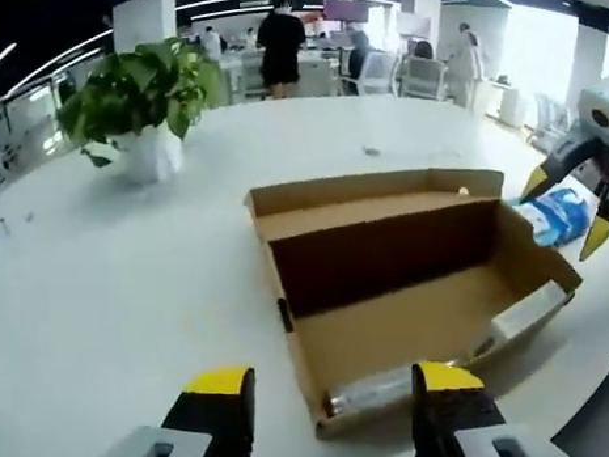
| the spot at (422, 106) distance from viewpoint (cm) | 98.4 |
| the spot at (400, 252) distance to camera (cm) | 28.1 |
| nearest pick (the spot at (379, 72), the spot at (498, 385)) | spot at (498, 385) |
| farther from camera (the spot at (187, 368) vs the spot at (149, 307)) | spot at (149, 307) |
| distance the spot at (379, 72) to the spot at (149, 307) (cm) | 282.4 |
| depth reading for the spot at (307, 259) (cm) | 25.3 |
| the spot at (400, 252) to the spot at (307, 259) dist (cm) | 10.3 |
